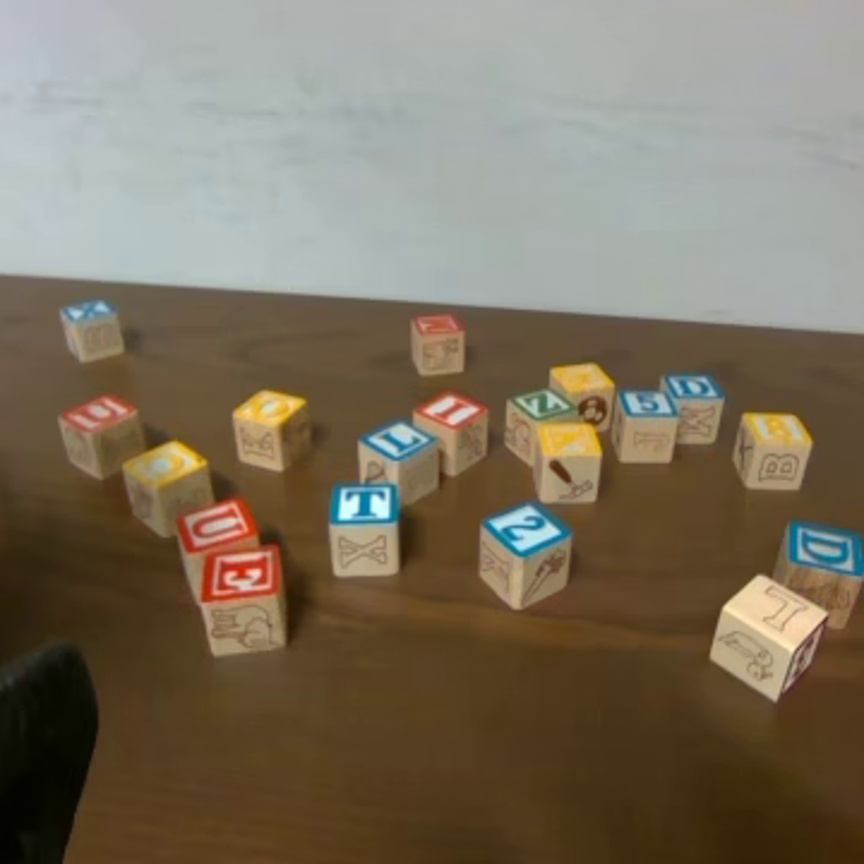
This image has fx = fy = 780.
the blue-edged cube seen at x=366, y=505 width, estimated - 30 millimeters
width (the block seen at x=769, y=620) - 39 millimeters
